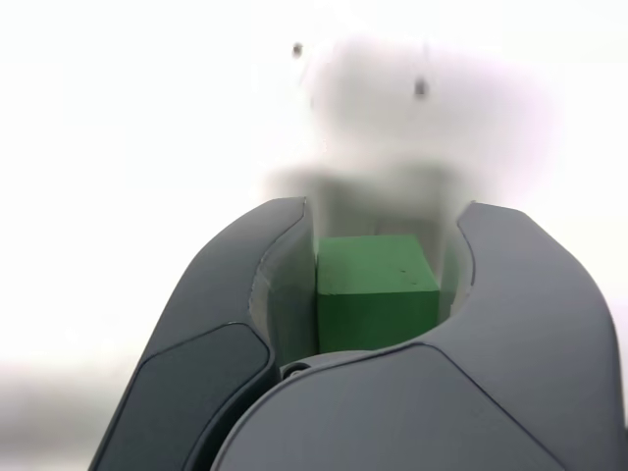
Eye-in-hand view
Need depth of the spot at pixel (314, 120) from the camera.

17.8 cm.

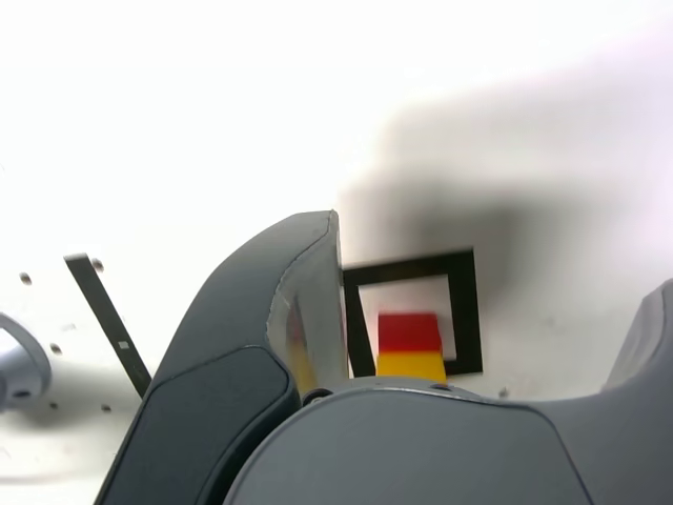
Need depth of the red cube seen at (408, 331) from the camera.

27.6 cm.

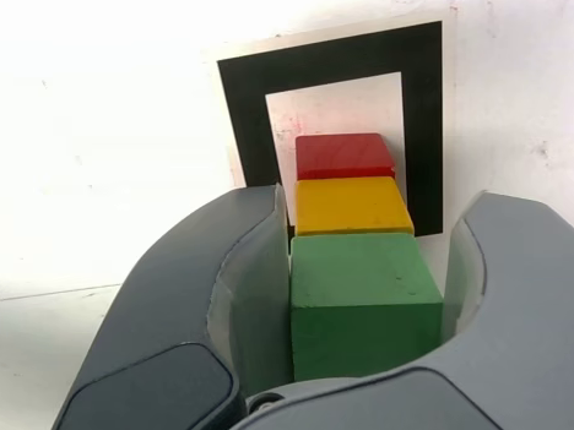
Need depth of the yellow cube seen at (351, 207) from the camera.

17.0 cm.

